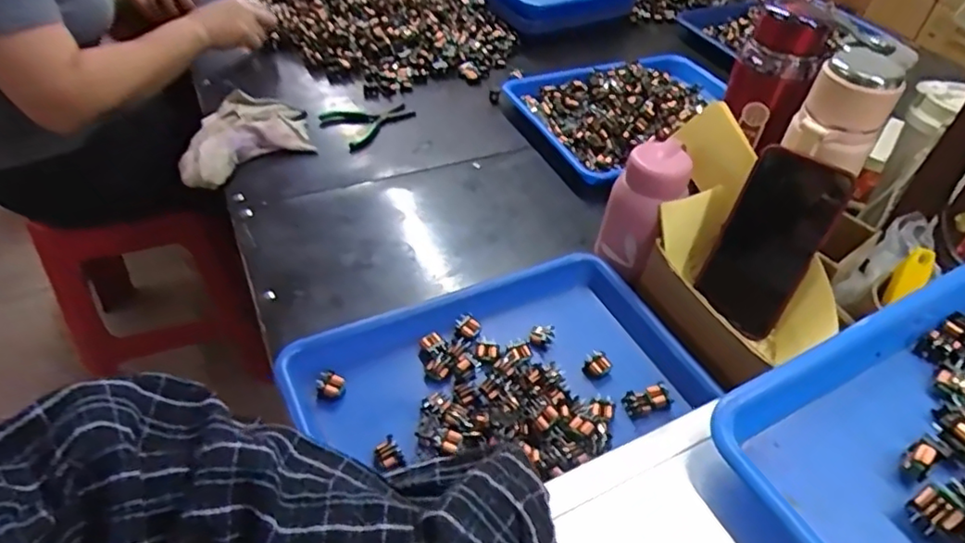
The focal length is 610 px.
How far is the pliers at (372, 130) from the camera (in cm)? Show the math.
Edge pixels: (319, 124), (415, 115)
Real size across the line of sight ~ 13.1 cm
Size in the image = sqrt((415 - 319)**2 + (124 - 115)**2) = 96 px
Depth = focal length * real size / size in the image = 610 * 13.1 / 96 = 83.2 cm
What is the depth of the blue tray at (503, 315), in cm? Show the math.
Edge pixels: (308, 435), (662, 326)
Real size across the line of sight ~ 32.0 cm
Size in the image = sqrt((662 - 308)**2 + (435 - 326)**2) = 370 px
Depth = focal length * real size / size in the image = 610 * 32.0 / 370 = 52.8 cm
